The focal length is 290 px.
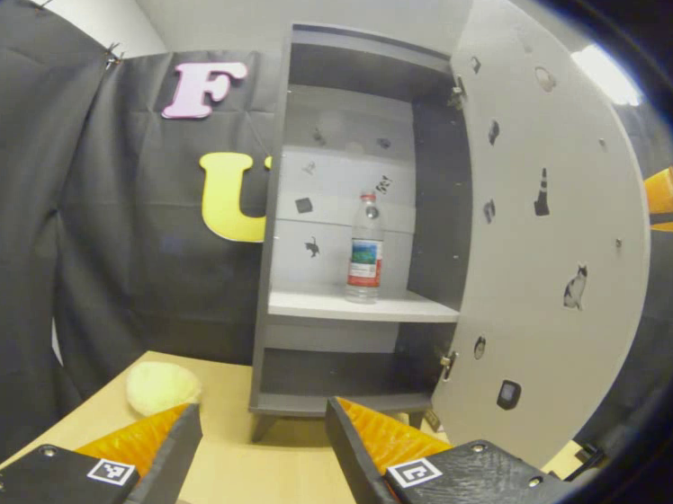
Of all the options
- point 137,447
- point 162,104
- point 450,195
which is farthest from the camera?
point 162,104

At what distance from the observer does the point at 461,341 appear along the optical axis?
0.46 metres

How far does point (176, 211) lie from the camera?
2.478ft

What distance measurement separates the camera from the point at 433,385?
0.51m

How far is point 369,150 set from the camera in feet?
2.41

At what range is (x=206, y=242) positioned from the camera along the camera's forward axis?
776mm

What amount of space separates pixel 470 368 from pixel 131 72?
149.0 cm

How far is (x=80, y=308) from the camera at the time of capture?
656mm

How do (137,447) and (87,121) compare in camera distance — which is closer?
(137,447)

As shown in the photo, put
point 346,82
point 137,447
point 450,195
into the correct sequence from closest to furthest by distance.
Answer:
point 137,447, point 450,195, point 346,82

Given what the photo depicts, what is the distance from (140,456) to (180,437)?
0.086ft

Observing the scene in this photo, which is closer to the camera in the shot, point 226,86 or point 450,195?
point 450,195

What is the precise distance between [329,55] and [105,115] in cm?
83.2

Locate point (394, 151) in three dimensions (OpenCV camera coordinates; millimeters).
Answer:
(174, -313, 748)

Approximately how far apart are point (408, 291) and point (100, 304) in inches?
37.59

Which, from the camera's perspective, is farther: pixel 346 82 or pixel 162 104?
pixel 162 104

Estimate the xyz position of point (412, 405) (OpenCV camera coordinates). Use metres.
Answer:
(0.169, 0.330, 0.476)

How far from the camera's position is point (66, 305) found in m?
0.64

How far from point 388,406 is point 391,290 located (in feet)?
1.05

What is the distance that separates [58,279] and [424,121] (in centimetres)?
127.1

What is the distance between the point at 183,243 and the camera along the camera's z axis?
0.76 m

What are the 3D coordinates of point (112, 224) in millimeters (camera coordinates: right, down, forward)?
(-697, -113, 701)

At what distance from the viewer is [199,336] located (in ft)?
2.57
